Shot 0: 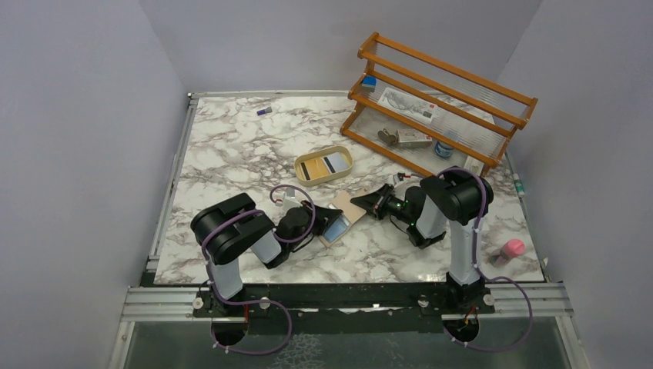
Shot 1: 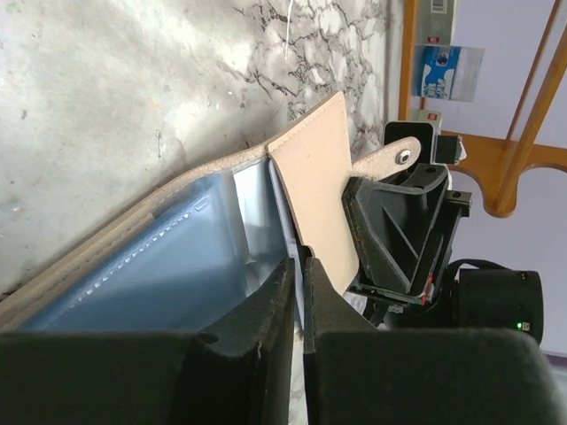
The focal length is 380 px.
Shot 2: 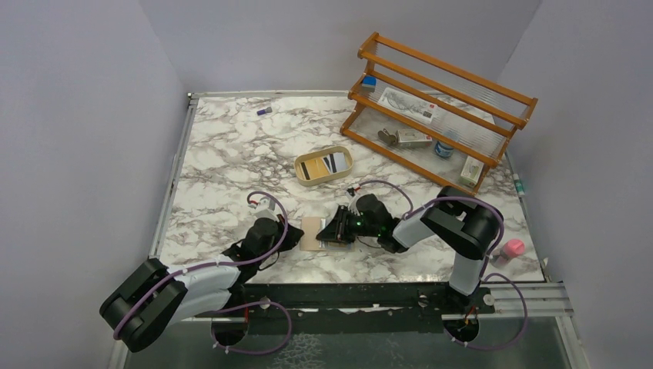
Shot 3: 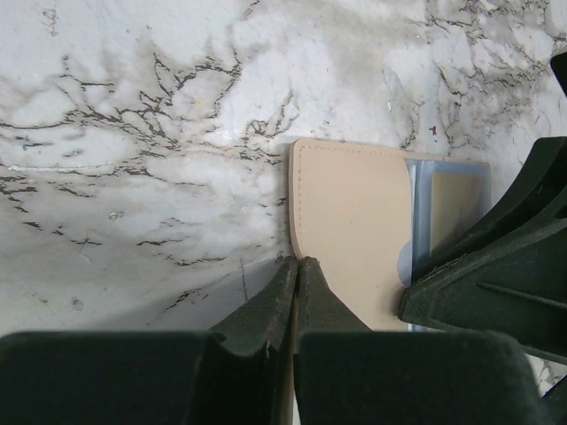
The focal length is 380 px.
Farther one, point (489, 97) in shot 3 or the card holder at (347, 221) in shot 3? Point (489, 97) in shot 3
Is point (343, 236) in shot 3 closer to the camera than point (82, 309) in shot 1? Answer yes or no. No
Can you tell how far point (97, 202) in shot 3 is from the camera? ~11.6 cm
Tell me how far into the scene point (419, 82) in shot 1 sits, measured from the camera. ~46.4 cm
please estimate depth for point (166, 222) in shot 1 ~10.9 cm
